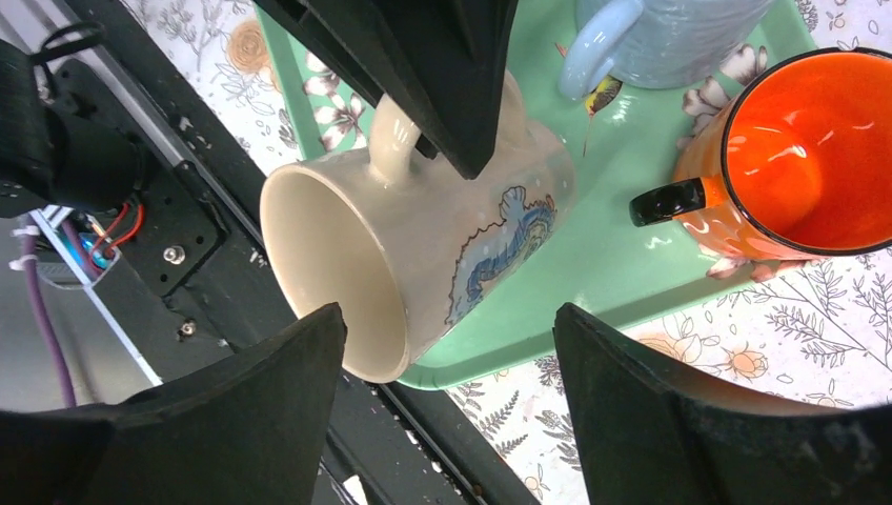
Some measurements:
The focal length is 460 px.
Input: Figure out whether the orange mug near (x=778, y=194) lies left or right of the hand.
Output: Right, judging by the image.
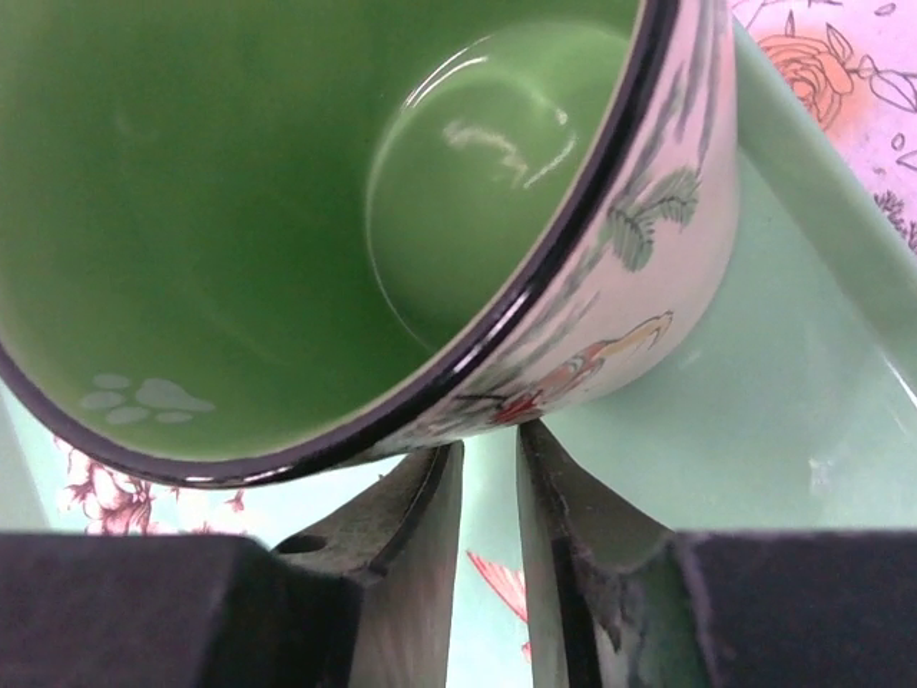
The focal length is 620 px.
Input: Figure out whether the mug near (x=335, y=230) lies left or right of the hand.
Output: Left, judging by the image.
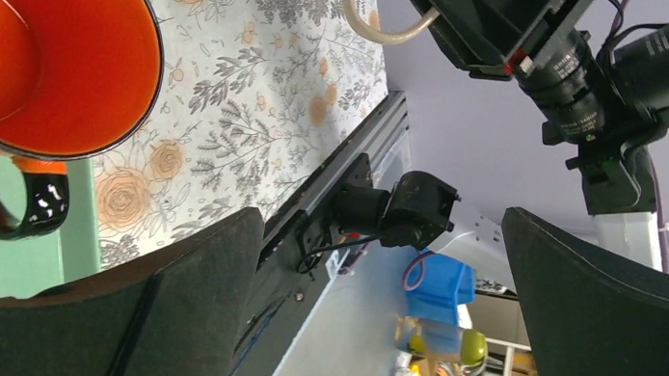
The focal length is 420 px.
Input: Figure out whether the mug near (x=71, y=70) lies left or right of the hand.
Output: Left, judging by the image.
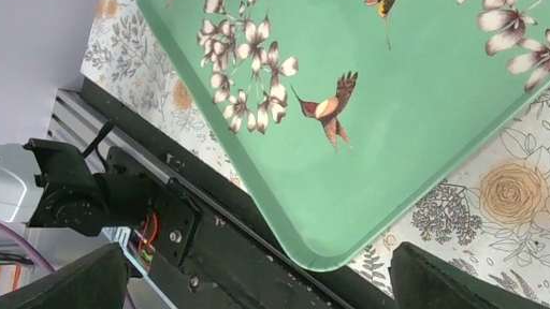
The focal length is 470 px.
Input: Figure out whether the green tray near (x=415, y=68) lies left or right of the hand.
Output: Right, judging by the image.
